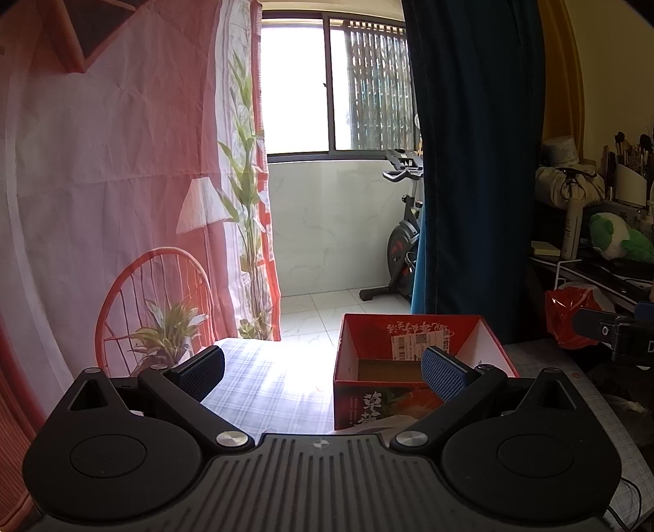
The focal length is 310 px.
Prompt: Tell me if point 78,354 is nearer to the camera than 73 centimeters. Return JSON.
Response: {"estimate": true}

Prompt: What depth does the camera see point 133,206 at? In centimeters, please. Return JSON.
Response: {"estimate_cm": 45.8}

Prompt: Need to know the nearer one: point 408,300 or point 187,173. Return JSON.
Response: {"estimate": "point 187,173"}

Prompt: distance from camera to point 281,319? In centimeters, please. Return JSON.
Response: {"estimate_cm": 201.4}

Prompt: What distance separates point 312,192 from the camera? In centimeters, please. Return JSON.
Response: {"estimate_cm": 215.0}

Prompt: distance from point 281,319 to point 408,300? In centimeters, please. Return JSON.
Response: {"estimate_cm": 90.1}

